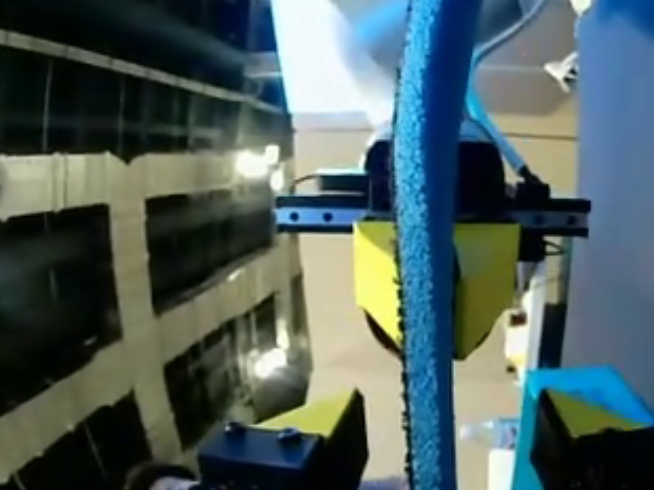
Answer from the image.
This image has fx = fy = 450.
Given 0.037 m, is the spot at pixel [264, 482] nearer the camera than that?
No
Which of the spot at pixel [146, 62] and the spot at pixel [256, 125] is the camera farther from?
The spot at pixel [256, 125]
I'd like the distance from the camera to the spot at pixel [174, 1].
About 4.20 m
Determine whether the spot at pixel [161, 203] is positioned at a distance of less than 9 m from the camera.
Yes
